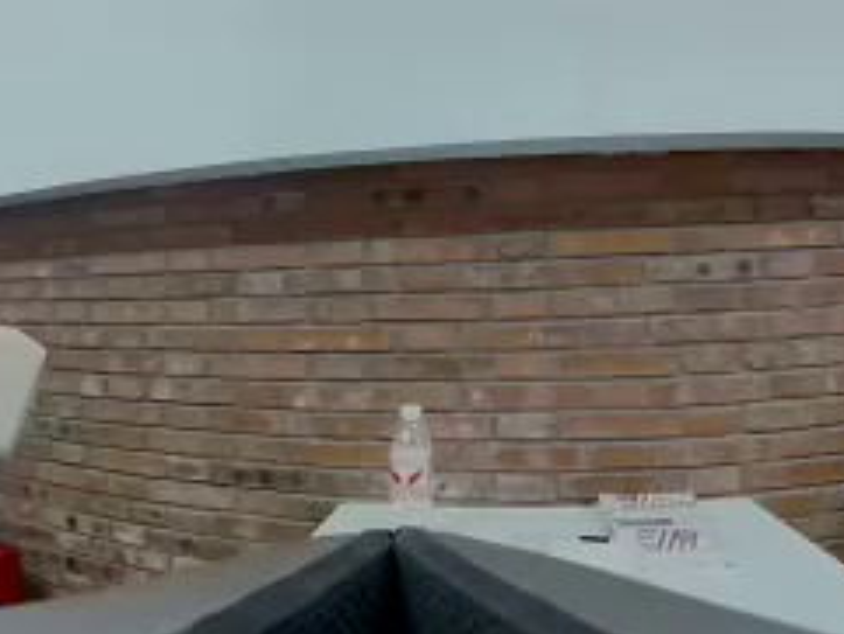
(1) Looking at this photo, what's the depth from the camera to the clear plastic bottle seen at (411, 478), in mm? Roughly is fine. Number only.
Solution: 801
